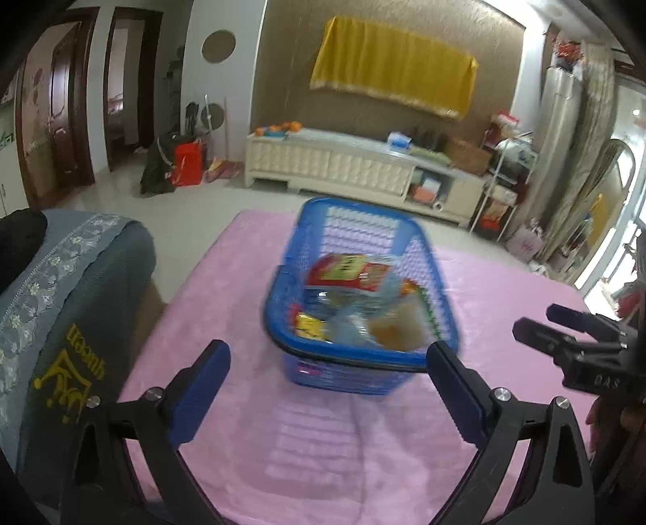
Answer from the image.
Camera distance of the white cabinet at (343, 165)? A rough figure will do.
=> 150 cm.
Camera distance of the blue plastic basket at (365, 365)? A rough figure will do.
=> 17 cm.
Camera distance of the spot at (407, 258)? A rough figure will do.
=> 37 cm.
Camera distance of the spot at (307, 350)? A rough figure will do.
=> 17 cm.
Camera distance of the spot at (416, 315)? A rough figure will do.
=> 24 cm.
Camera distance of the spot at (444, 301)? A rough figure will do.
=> 24 cm.
